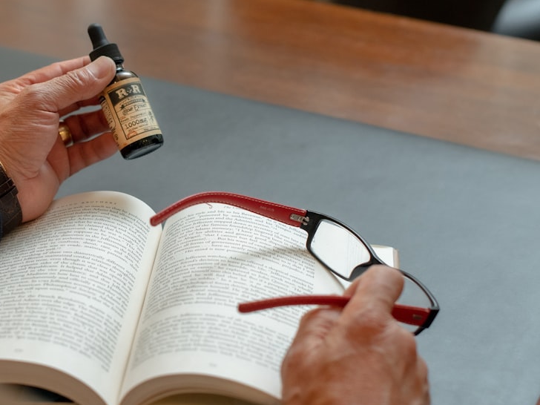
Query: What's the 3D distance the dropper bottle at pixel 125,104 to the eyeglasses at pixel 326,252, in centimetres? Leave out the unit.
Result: 17
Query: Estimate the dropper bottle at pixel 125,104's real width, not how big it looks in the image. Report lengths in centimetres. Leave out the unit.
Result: 3
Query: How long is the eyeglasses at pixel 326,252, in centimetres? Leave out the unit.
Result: 18
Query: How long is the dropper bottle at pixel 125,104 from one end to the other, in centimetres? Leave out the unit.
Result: 9
